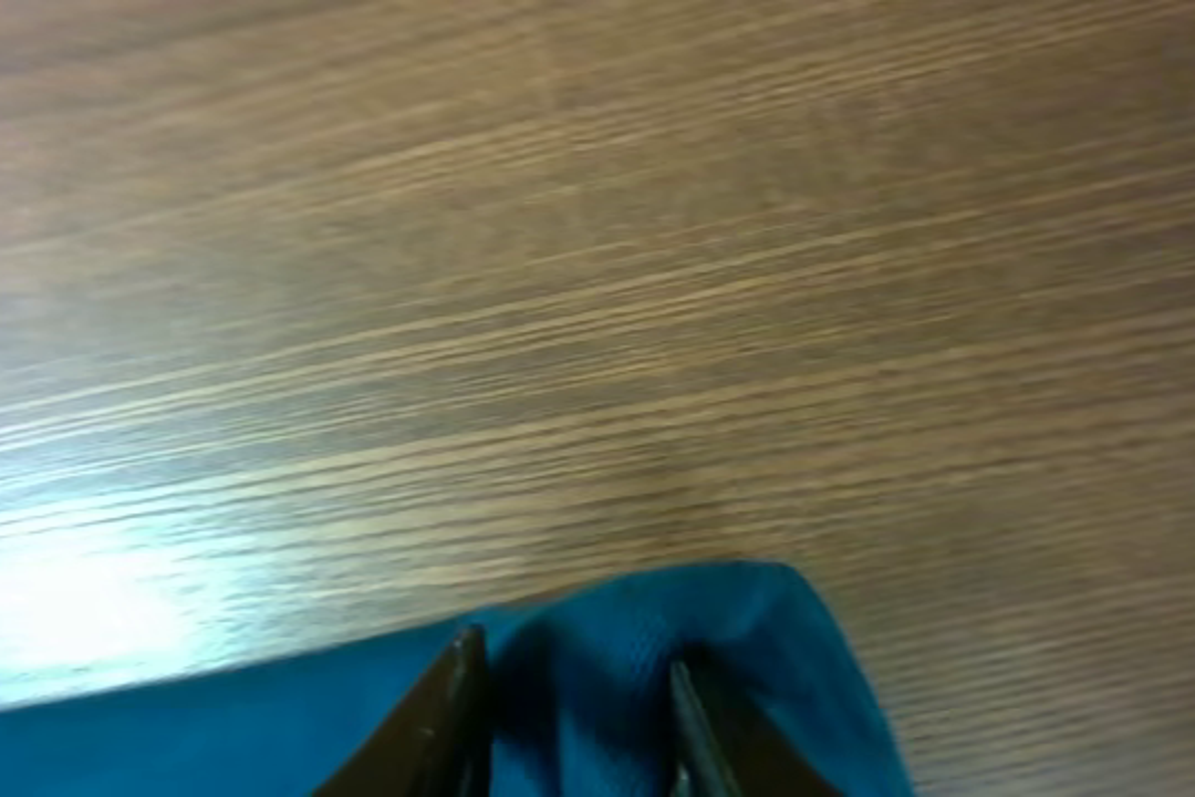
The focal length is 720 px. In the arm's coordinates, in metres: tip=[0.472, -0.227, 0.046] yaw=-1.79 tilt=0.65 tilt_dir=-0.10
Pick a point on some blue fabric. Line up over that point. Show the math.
Blue fabric: pixel (248, 731)
Where the gripper would land: (611, 623)
Gap right in the picture ~ -0.078 m
Gap up in the picture ~ -0.024 m
Picture right, in the arm's axes = (cos(yaw), sin(yaw)) = (cos(-1.79), sin(-1.79)) = (-0.217, -0.976)
Picture up, in the arm's axes = (-sin(yaw), cos(yaw)) = (0.976, -0.217)
Move = gap right * picture right + gap up * picture up = -0.078 * (-0.217, -0.976) + (-0.024) * (0.976, -0.217) = (-0.006, 0.081) m
Target = tip + move = (0.472, -0.227) + (-0.006, 0.081) = (0.466, -0.146) m
Distance to move = sqrt((-0.006)**2 + 0.081**2) = 0.081 m
Lined up before moving (within 0.02 m)? 0.081 >= 0.02, so no
